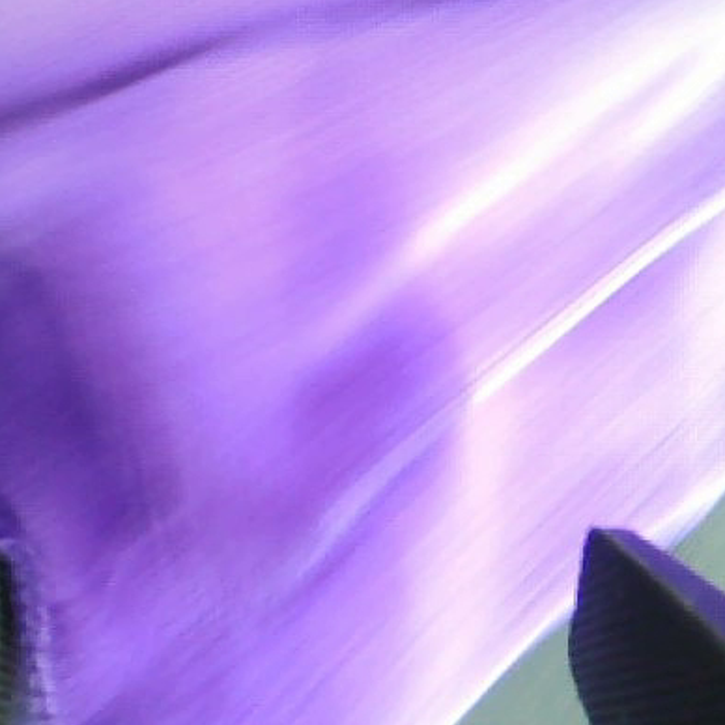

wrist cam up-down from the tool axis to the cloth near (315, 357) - Up by 2.6 centimeters
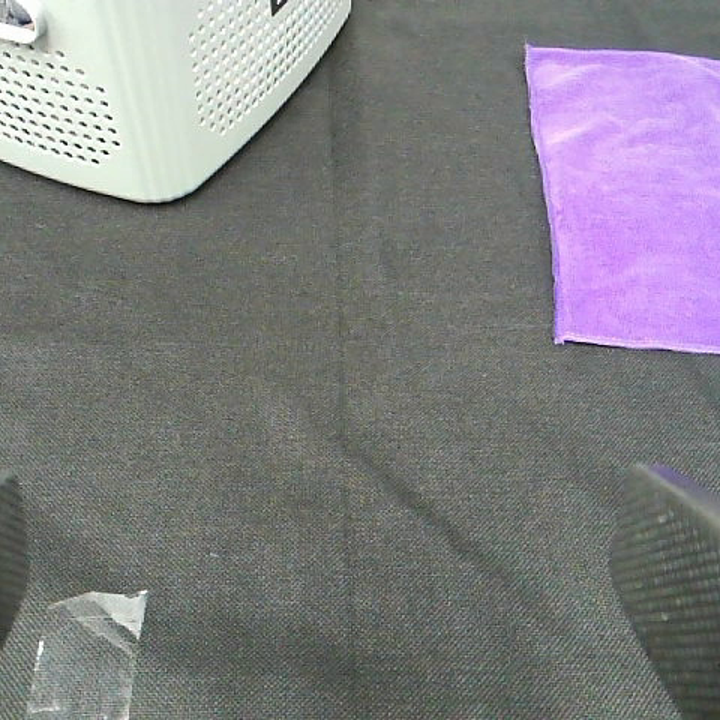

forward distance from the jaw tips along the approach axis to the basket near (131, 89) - 35.4 centimeters
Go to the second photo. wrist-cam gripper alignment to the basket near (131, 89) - Left by 10.5 centimeters / up by 4.8 centimeters
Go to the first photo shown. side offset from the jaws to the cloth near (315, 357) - Right by 0.4 centimeters
